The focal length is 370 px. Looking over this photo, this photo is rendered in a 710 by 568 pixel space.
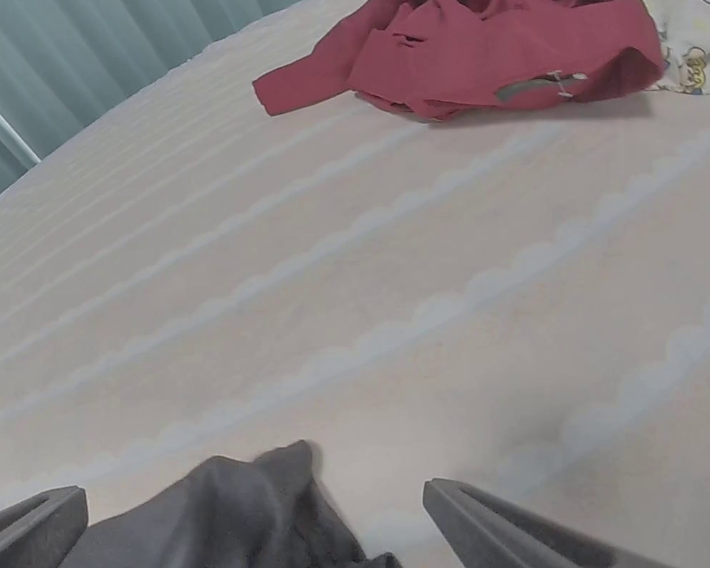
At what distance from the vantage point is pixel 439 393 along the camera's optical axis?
151 millimetres

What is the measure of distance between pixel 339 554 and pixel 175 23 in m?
1.51

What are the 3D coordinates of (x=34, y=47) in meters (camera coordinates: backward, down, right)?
(-0.841, -0.871, -1.038)

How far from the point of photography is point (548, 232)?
188mm

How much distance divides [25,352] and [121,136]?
0.52 meters

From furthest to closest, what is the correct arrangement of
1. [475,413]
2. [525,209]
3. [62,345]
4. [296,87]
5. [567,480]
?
[296,87]
[62,345]
[525,209]
[475,413]
[567,480]

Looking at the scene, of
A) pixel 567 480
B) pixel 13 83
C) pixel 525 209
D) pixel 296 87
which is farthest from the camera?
pixel 13 83

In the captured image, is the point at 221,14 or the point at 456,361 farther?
the point at 221,14

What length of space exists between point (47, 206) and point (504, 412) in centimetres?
71.2

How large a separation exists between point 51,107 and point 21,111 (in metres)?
0.12

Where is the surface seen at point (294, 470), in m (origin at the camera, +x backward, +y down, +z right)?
(-0.133, 0.072, -0.020)

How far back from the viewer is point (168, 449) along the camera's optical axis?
0.519 feet

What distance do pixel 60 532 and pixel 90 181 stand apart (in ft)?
1.97

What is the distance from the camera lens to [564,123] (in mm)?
239

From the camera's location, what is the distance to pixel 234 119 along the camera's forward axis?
1.373 feet

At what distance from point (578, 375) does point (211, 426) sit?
16.3 cm

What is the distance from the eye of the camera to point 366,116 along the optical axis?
31.8 centimetres

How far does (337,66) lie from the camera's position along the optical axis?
1.124 ft

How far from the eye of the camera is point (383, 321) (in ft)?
0.59

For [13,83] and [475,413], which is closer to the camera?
[475,413]

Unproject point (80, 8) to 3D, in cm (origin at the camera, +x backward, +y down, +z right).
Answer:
(-85.7, -97.4, -84.6)

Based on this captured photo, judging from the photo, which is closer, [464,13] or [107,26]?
[464,13]

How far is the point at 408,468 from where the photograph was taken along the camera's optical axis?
13.5 cm
